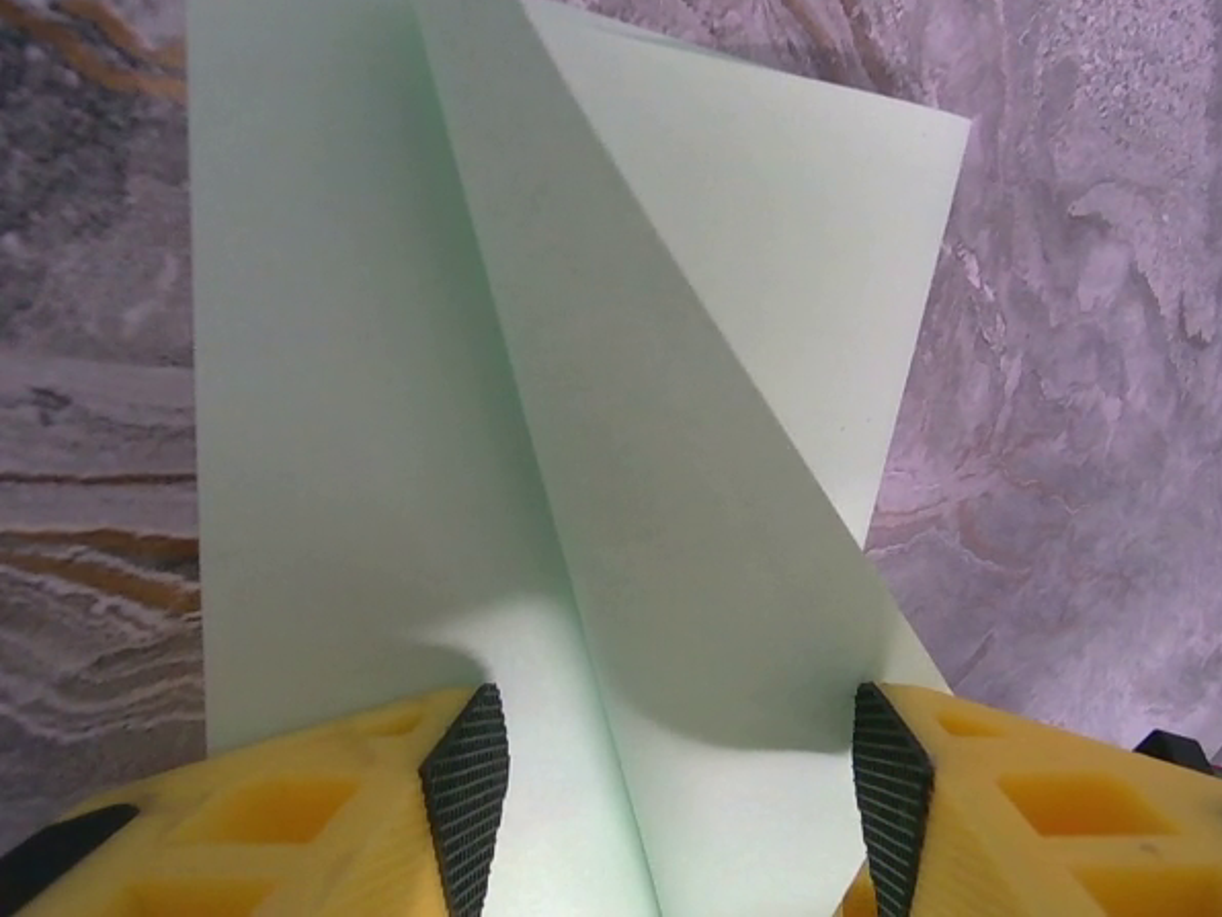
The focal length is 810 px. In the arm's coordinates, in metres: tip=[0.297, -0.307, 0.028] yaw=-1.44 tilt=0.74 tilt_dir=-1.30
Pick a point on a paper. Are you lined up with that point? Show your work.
Paper: at (616, 466)
Going straight down, the gripper lands at: (631, 693)
Gap right in the image ≈ -0.003 m
Gap up in the image ≈ 0.032 m
Image right, in the arm's axes = (cos(yaw), sin(yaw)) = (cos(-1.44), sin(-1.44)) = (0.130, -0.991)
Image up, in the arm's axes = (-sin(yaw), cos(yaw)) = (0.991, 0.130)
Move = gap right * image right + gap up * image up = -0.003 * (0.130, -0.991) + 0.032 * (0.991, 0.130) = (0.031, 0.007) m
Target = tip + move = (0.297, -0.307) + (0.031, 0.007) = (0.328, -0.300) m
Length of the move = sqrt(0.031^2 + 0.007^2) = 0.032 m
Lined up (within 0.02 m)? 0.032 >= 0.02, so no
